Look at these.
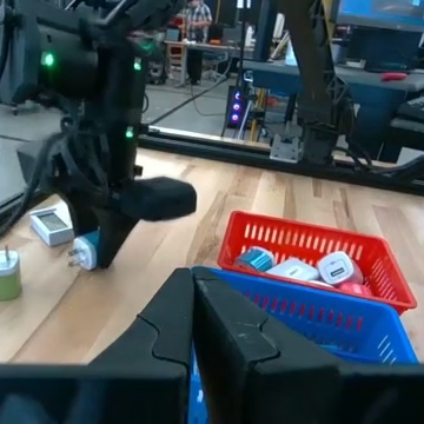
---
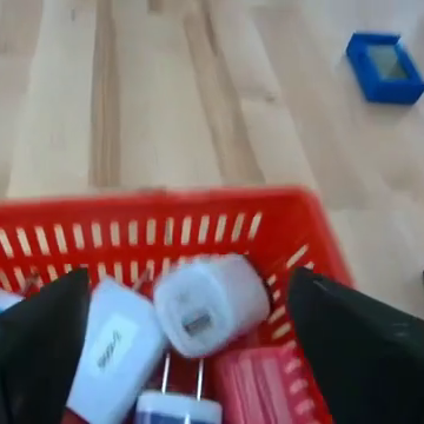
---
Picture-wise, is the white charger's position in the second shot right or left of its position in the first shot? left
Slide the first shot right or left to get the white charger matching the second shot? left
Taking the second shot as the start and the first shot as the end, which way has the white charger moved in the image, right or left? right
